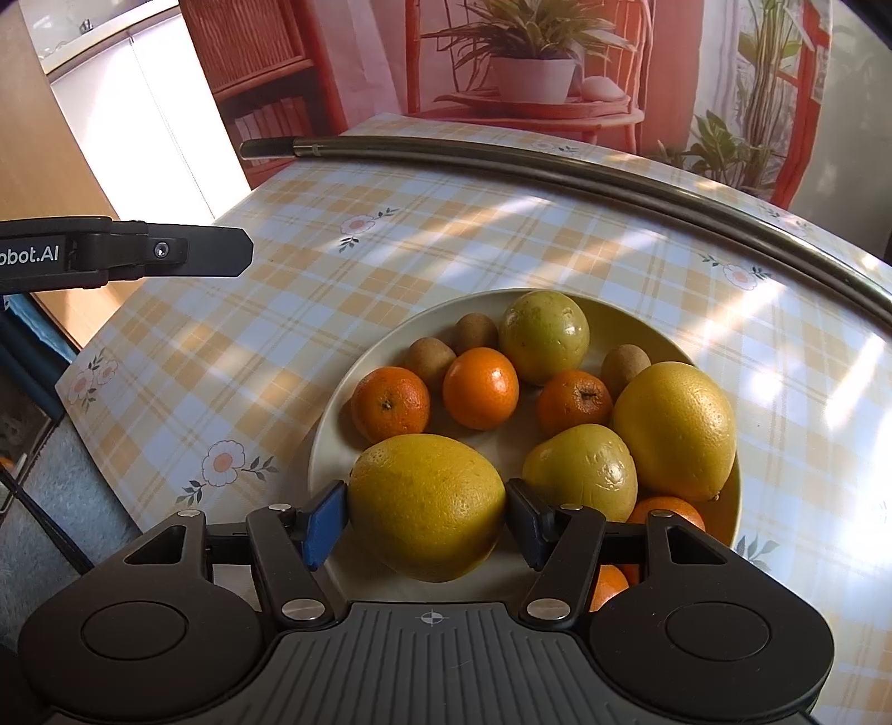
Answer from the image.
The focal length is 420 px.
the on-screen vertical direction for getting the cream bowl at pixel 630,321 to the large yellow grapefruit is down
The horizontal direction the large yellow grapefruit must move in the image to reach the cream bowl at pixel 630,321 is right.
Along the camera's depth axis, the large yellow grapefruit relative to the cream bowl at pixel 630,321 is closer.
